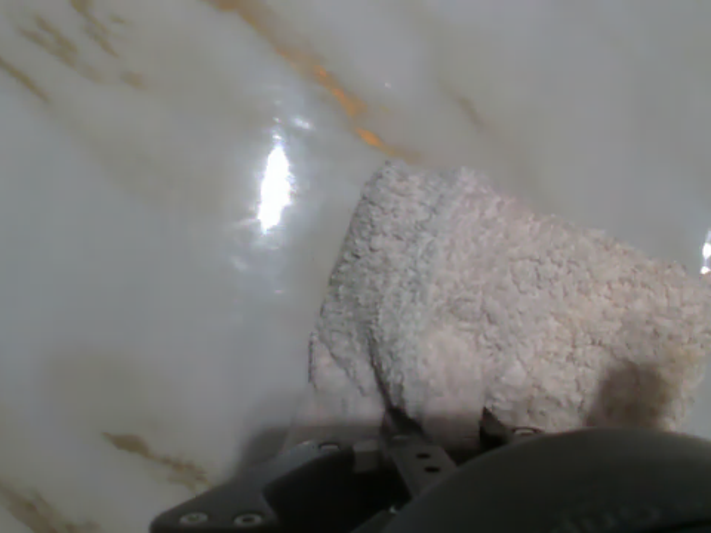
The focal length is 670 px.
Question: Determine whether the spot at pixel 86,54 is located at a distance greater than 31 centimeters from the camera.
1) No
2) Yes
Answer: 1

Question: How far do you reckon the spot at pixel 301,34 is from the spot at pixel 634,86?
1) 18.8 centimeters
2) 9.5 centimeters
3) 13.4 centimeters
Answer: 3

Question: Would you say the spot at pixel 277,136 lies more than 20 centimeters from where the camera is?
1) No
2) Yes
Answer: 2

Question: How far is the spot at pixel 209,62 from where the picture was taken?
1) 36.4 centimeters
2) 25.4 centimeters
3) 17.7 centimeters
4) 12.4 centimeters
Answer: 2

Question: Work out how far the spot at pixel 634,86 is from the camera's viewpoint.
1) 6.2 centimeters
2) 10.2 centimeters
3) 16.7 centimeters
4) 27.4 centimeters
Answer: 4

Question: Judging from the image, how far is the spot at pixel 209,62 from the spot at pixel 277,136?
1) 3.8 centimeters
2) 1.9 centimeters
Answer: 1

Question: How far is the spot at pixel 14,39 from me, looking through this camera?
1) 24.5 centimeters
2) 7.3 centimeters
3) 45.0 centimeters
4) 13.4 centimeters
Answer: 1

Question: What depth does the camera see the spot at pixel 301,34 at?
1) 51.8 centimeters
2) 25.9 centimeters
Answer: 2

